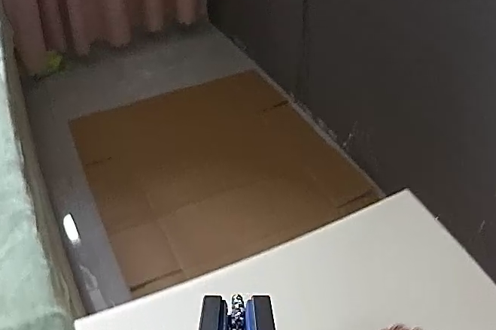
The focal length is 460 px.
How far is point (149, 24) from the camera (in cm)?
171.1
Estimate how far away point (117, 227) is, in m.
1.132
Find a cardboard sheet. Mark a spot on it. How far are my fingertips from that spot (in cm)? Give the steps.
Where the fingertips would meet: at (232, 310), depth: about 13.1 cm
Cardboard sheet: at (202, 177), depth: about 125.0 cm
Forward = object depth - fingertip depth = 125.0 - 13.1 = 111.9 cm
Right of the fingertips: about -8.5 cm
Down from the fingertips: about -6.6 cm
Distance = sqrt(forward^2 + right^2 + down^2) = sqrt(111.9^2 + (-8.5)^2 + (-6.6)^2) = 112.4 cm
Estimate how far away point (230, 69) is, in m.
1.645
